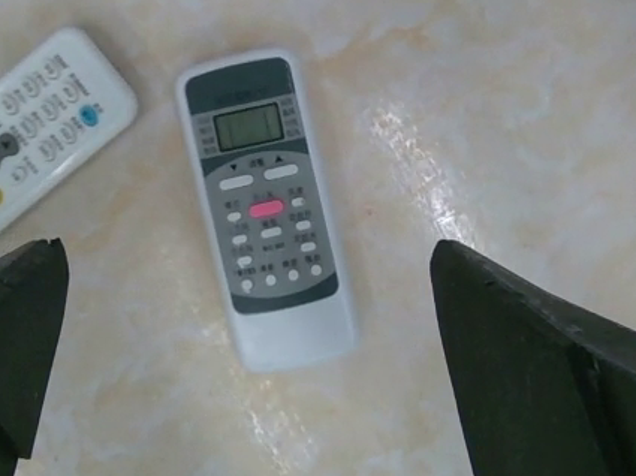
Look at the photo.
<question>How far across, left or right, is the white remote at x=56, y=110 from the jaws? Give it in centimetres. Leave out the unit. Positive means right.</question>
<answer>-8.0</answer>
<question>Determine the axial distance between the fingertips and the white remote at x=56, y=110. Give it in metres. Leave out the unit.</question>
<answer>0.109</answer>
